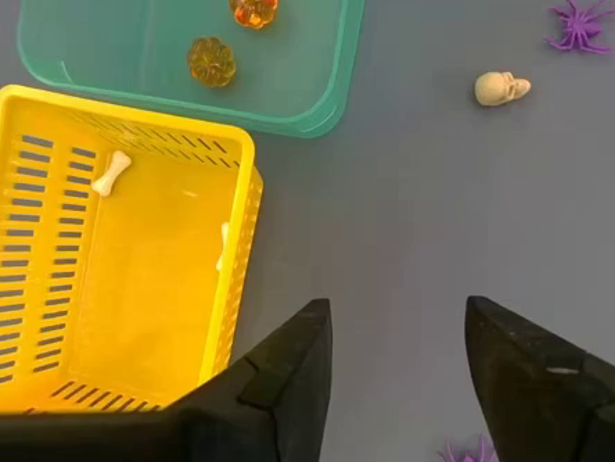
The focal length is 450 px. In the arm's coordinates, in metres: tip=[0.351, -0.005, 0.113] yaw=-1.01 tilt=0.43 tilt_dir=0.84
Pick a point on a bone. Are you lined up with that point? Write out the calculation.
Bone: pixel (112, 171)
Where the gripper would land: (401, 297)
Gap right in the image ≈ -0.148 m
Gap up in the image ≈ 0.063 m
Image right, in the arm's axes = (cos(yaw), sin(yaw)) = (cos(-1.01), sin(-1.01)) = (0.532, -0.847)
Image up, in the arm's axes = (-sin(yaw), cos(yaw)) = (0.847, 0.532)
Move = gap right × image right + gap up × image up = -0.148 × (0.532, -0.847) + 0.063 × (0.847, 0.532) = (-0.025, 0.159) m
New position = tip + move = (0.351, -0.005) + (-0.025, 0.159) = (0.326, 0.154) m
Length of the move = √((-0.025)² + 0.159²) = 0.161 m
Lined up (within 0.02 m)? 0.161 ≥ 0.02, so no
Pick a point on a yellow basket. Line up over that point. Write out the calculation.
Yellow basket: pixel (107, 264)
Where the gripper would land: (401, 297)
Gap right in the image ≈ -0.157 m
Gap up in the image ≈ 0.016 m
Image right, in the arm's axes = (cos(yaw), sin(yaw)) = (cos(-1.01), sin(-1.01)) = (0.532, -0.847)
Image up, in the arm's axes = (-sin(yaw), cos(yaw)) = (0.847, 0.532)
Move = gap right × image right + gap up × image up = -0.157 × (0.532, -0.847) + 0.016 × (0.847, 0.532) = (-0.070, 0.141) m
New position = tip + move = (0.351, -0.005) + (-0.070, 0.141) = (0.281, 0.136) m
Length of the move = √((-0.070)² + 0.141²) = 0.157 m
Lined up before the move (within 0.02 m)? 0.157 ≥ 0.02, so no
